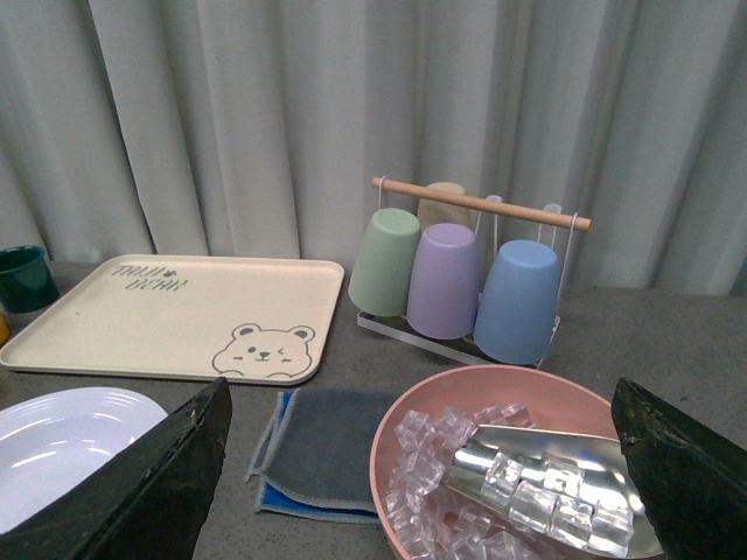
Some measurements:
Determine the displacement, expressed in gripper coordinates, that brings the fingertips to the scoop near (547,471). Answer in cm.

Move 10.8cm right, 19.3cm down and 13.0cm forward.

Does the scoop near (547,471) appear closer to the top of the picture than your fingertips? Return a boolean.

False.

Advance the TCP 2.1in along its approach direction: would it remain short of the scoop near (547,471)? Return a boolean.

True

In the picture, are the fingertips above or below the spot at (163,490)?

The fingertips appear above the spot at (163,490) in the picture.

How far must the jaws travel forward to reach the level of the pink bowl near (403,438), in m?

Looks like 0.170m.

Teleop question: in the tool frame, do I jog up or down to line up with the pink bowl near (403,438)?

Move down.

